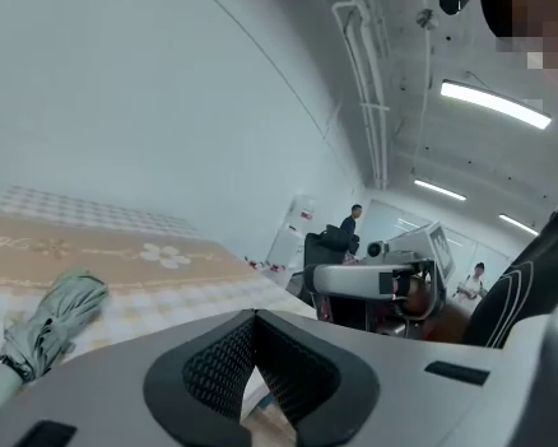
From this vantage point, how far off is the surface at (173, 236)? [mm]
790 mm

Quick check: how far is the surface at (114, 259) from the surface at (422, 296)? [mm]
649 mm

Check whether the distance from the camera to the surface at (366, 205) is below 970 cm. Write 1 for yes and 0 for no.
1

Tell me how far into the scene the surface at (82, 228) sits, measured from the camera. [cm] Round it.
44 cm

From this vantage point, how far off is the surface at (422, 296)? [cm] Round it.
17 cm

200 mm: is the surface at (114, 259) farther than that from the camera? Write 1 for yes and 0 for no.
1

